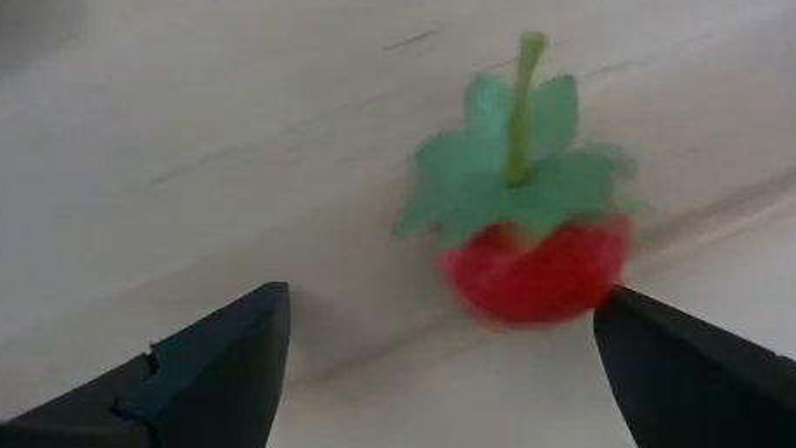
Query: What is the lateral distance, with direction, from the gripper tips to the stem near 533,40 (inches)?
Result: Right: 0.6 in
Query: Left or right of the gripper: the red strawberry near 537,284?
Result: Right
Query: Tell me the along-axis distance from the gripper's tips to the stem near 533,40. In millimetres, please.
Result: 10 mm
